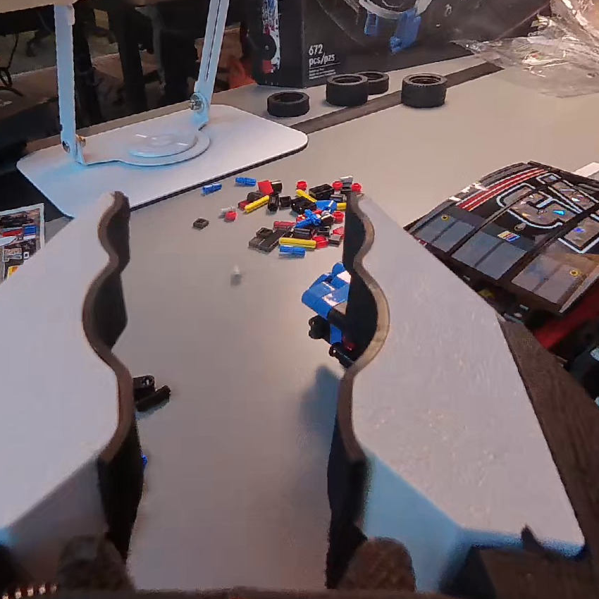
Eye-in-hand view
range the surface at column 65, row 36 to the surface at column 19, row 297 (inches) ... 14
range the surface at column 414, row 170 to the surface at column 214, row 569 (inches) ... 13
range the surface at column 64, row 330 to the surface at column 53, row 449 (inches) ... 1
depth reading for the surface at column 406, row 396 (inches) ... 3
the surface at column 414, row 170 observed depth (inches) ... 18
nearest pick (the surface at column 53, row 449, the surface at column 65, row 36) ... surface at column 53, row 449
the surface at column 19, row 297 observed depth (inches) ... 4
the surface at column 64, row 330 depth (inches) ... 3
